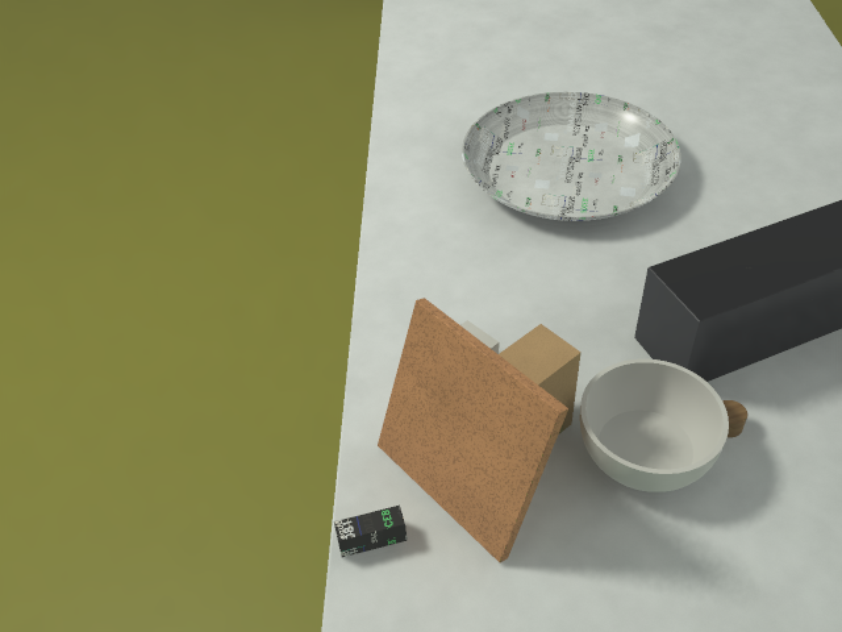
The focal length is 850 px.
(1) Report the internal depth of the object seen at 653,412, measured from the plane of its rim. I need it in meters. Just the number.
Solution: 0.046
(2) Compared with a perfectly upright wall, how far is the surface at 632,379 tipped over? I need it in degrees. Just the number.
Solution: 11
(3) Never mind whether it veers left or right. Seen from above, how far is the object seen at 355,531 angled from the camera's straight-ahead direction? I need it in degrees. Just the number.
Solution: 78
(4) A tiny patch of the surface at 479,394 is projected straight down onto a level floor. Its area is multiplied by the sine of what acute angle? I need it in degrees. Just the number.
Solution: 21
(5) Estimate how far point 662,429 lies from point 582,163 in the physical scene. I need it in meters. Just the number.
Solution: 0.383
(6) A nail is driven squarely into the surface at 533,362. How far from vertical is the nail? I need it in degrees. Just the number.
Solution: 0
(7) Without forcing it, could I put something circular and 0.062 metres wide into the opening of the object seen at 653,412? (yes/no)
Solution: Yes.
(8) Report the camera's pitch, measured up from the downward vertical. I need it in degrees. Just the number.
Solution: 44
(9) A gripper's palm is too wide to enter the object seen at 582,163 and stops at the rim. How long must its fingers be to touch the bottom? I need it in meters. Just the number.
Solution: 0.027
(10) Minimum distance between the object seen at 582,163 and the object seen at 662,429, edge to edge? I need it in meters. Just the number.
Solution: 0.211
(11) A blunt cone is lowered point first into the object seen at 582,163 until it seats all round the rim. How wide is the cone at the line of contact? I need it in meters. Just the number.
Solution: 0.241
